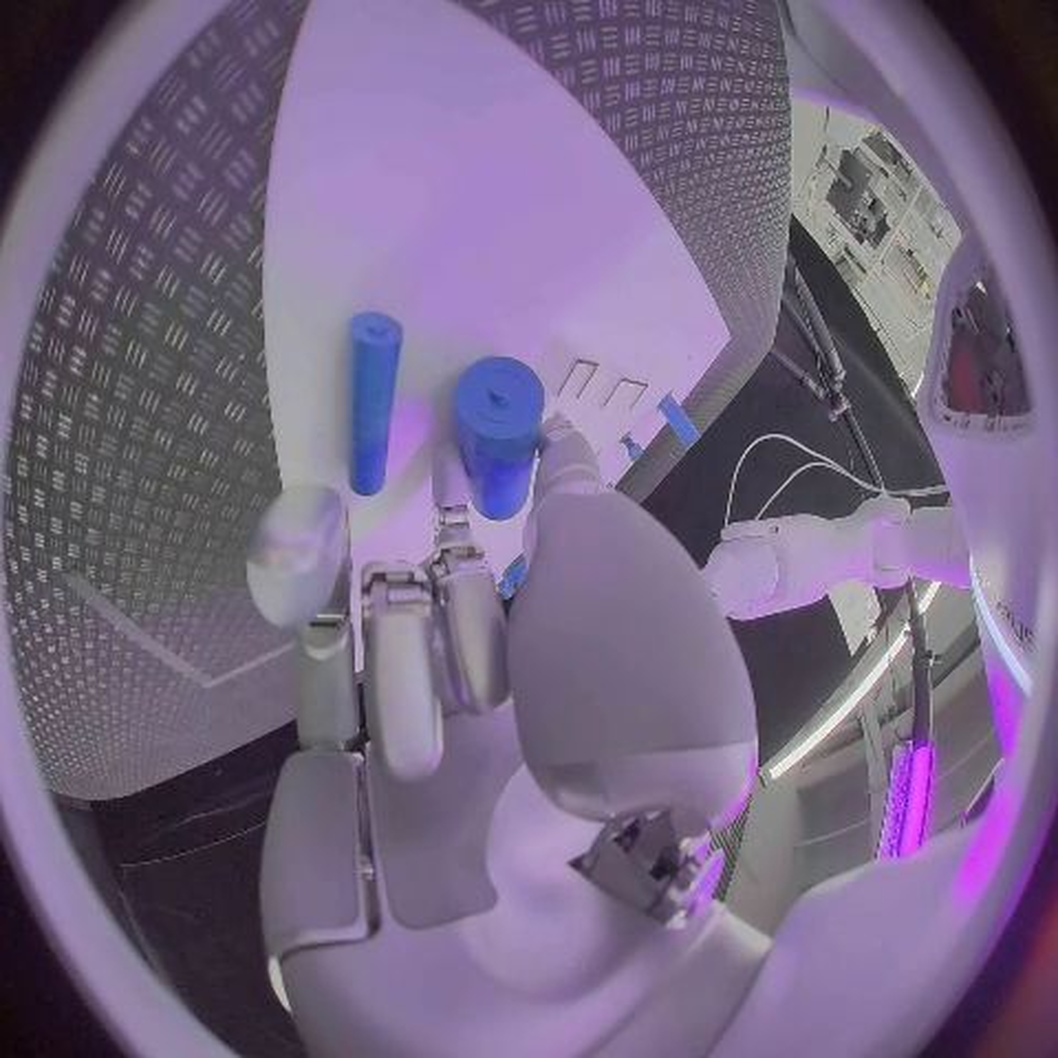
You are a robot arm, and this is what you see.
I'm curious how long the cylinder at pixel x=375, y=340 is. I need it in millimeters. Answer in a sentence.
My estimate is 49 millimeters.
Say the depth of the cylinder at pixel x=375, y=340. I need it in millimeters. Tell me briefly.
Around 62 millimeters.
